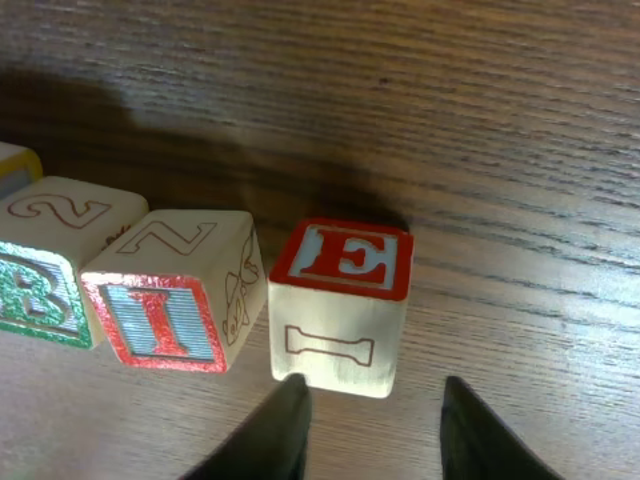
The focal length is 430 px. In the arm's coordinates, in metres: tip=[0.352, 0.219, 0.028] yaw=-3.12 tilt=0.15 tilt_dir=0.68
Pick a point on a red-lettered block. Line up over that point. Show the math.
Red-lettered block: at (342, 272)
Spot straight below the gripper: (374, 376)
Error right in the image ≈ -0.008 m
Error up in the image ≈ 0.024 m
Image right, in the arm's axes = (cos(yaw), sin(yaw)) = (cos(-3.12), sin(-3.12)) = (-1.000, -0.022)
Image up, in the arm's axes = (-sin(yaw), cos(yaw)) = (0.022, -1.000)
Move = error right × image right + error up × image up = -0.008 × (-1.000, -0.022) + 0.024 × (0.022, -1.000) = (0.009, -0.024) m
New position = tip + move = (0.352, 0.219) + (0.009, -0.024) = (0.361, 0.195) m
Distance to move = √(0.009² + (-0.024)²) = 0.026 m
Lined up before the move (within 0.02 m)? 0.026 ≥ 0.02, so no
